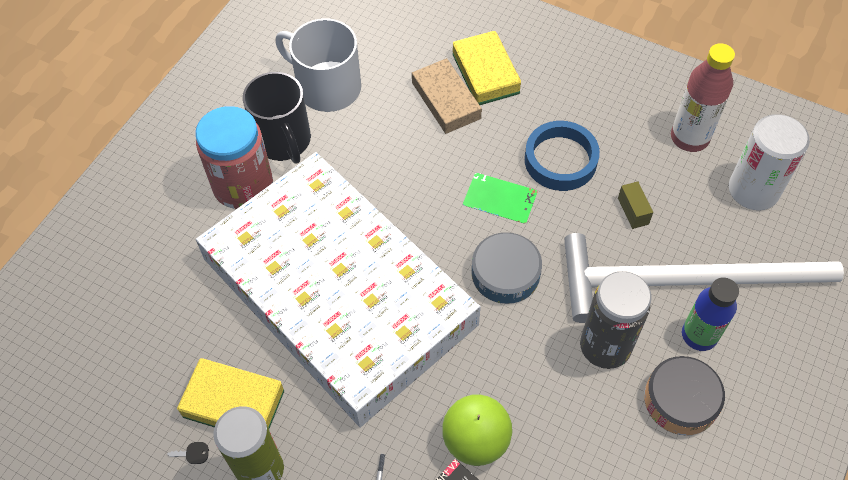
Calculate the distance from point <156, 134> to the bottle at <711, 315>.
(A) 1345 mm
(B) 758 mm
(B)

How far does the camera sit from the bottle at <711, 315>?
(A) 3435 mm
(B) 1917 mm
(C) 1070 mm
(C)

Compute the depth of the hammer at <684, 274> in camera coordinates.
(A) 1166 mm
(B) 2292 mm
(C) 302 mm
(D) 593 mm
(A)

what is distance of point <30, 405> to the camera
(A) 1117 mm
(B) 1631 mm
(A)

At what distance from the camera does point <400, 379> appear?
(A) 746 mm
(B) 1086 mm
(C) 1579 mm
(B)

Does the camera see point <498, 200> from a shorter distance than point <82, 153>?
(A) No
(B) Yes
(B)

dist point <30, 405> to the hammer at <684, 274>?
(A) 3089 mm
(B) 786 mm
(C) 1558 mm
(B)

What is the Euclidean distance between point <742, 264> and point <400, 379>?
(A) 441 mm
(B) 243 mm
(A)

